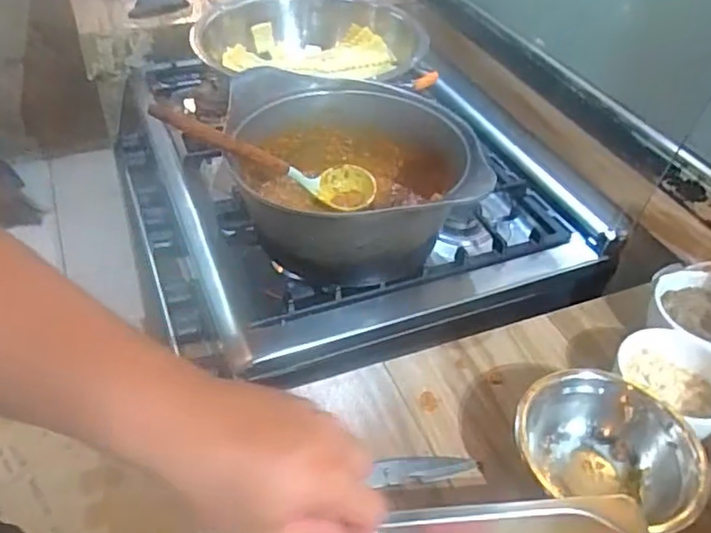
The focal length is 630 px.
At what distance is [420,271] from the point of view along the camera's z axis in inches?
31.07

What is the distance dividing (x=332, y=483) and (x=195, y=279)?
0.581m

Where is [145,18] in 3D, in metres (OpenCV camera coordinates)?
(-0.406, -0.479, 1.218)

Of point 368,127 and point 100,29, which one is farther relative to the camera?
point 100,29

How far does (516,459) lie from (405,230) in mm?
260

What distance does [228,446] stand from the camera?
360 mm

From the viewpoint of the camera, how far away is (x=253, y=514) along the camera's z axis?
369mm

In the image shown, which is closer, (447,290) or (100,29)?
(447,290)

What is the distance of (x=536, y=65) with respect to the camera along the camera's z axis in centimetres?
109.7

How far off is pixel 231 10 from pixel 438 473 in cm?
91.0

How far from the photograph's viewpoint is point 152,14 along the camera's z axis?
4.008ft

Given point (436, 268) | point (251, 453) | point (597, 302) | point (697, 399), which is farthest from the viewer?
point (436, 268)

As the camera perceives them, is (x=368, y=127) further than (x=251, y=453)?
Yes

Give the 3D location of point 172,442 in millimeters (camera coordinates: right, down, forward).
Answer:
(-103, 99, 353)

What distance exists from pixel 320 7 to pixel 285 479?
98.4cm

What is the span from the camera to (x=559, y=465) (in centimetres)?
57.5

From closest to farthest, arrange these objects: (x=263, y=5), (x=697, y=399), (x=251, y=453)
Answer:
(x=251, y=453), (x=697, y=399), (x=263, y=5)

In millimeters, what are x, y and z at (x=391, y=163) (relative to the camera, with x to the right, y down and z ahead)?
(51, -145, 893)

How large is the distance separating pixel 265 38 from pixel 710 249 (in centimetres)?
81.4

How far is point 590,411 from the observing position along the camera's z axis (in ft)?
1.919

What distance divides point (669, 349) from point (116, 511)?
1.257 metres

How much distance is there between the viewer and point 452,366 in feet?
2.097

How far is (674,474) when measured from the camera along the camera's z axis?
527 millimetres
